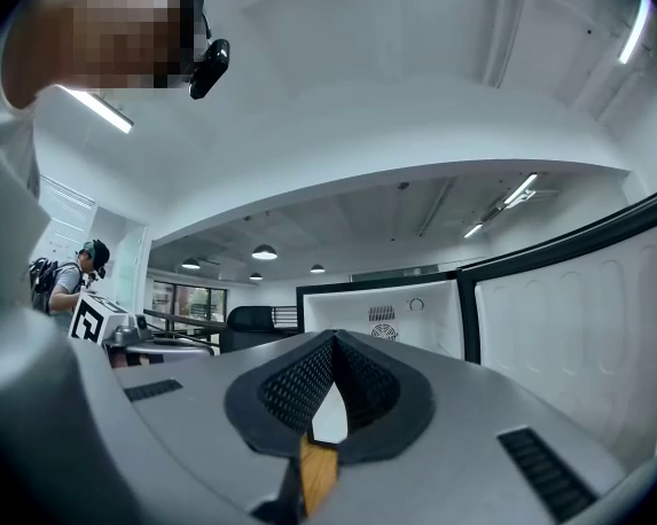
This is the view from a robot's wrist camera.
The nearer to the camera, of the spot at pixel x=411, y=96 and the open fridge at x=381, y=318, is the open fridge at x=381, y=318.
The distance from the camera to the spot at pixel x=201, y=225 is 1.95 m.
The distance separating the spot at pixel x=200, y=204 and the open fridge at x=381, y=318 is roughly 2.50 m.
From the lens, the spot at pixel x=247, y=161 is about 1.80 m away.
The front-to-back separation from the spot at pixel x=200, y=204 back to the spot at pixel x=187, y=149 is 0.29 m.
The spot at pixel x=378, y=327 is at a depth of 0.57 m.
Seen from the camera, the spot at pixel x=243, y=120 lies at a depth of 1.96 m.
